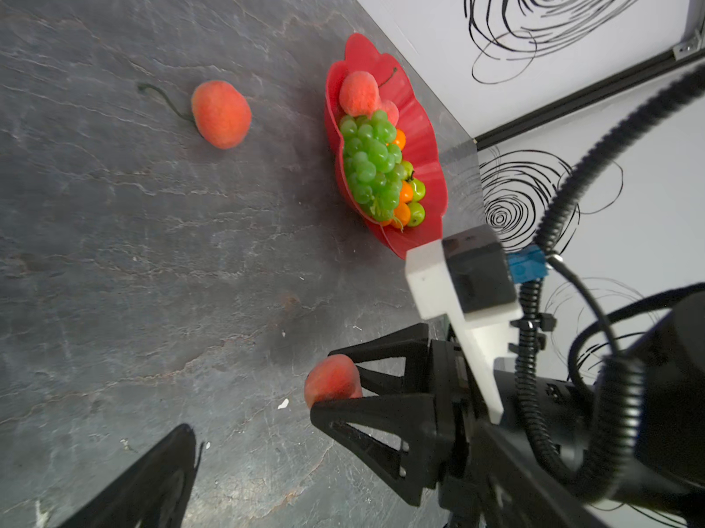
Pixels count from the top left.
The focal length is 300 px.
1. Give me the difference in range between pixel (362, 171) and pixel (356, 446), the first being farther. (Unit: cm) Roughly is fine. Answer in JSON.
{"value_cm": 9}
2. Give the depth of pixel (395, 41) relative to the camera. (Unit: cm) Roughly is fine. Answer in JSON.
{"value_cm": 57}
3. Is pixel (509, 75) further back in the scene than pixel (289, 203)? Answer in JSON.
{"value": true}
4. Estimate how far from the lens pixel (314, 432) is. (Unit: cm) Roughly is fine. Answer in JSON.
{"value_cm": 27}
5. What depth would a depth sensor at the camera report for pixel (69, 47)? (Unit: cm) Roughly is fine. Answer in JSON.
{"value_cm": 17}
